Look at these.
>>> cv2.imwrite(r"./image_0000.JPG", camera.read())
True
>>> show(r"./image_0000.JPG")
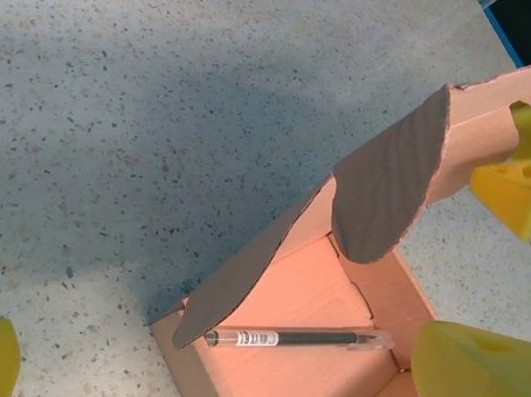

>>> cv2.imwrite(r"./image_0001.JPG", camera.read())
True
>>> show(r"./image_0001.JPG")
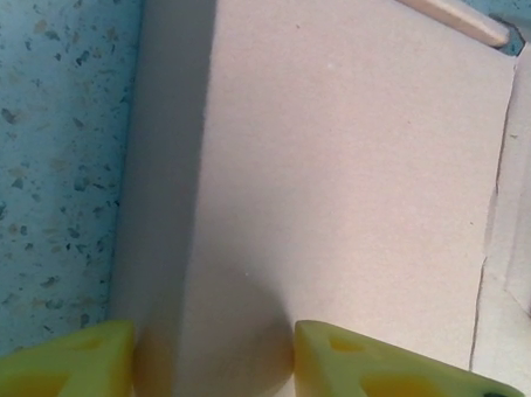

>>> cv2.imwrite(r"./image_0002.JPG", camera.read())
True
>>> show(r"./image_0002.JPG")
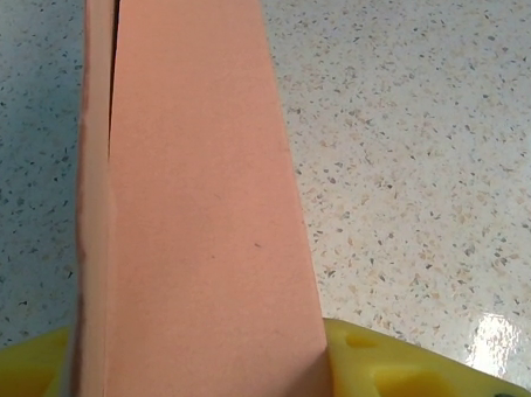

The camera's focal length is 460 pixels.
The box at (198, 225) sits 26 millimeters from the gripper's fingertips.
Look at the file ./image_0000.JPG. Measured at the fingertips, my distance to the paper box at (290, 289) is 194 millimeters.
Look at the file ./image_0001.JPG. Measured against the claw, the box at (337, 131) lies right.
